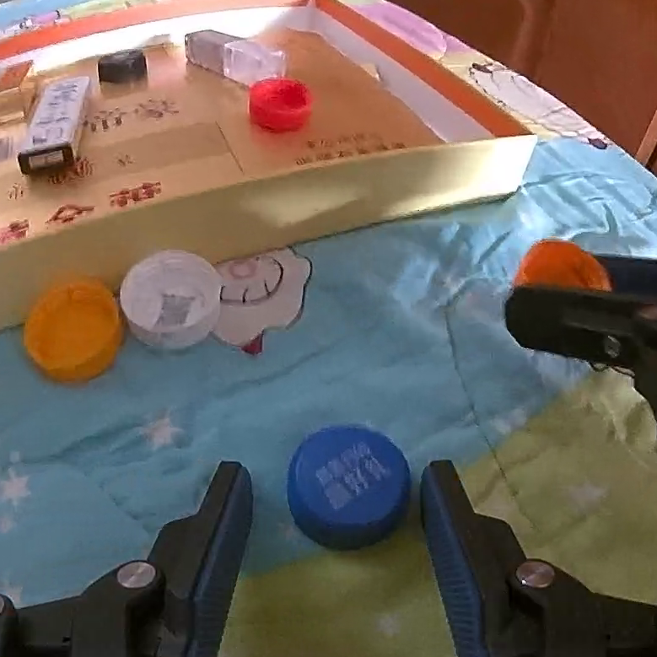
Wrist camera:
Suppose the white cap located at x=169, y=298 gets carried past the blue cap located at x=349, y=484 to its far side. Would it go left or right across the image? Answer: Right
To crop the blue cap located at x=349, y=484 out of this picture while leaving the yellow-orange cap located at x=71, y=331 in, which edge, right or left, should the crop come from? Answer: Right
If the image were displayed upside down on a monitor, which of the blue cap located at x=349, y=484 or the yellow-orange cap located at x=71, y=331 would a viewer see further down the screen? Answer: The yellow-orange cap
